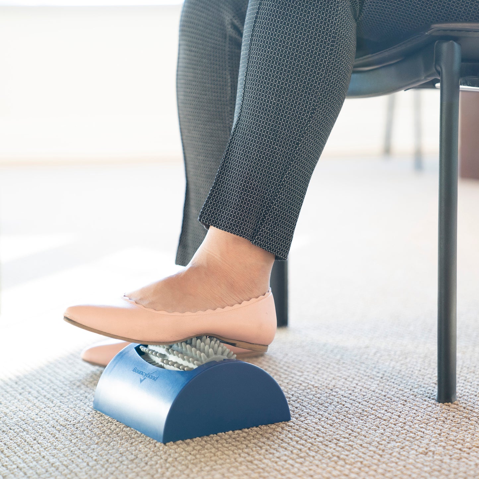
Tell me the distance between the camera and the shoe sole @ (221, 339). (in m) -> Close to 1.009 metres.
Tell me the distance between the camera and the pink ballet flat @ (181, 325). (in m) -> Close to 0.979 metres.
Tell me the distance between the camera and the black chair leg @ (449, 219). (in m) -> Close to 1.033 metres.
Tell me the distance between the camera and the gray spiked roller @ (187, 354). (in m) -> Close to 1.016 metres.
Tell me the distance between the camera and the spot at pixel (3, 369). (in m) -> Close to 1.191 metres.
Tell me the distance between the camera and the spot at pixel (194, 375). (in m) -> Close to 0.952 metres.
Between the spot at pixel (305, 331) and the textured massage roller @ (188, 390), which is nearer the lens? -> The textured massage roller @ (188, 390) is nearer the lens.
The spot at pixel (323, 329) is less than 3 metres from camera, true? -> Yep.
